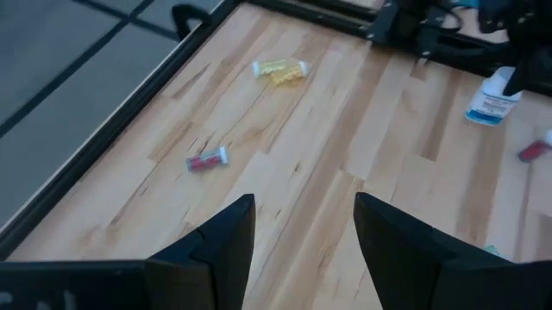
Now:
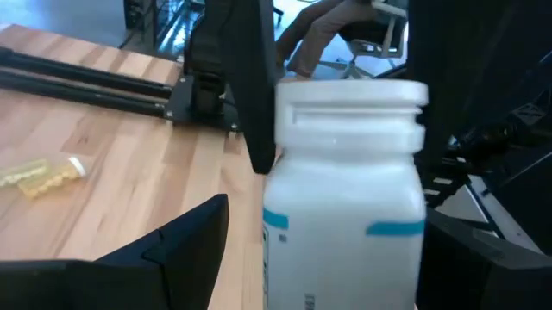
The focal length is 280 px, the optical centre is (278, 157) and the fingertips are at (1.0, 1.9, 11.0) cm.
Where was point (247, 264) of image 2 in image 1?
[404, 172]
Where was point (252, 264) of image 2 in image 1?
[408, 174]
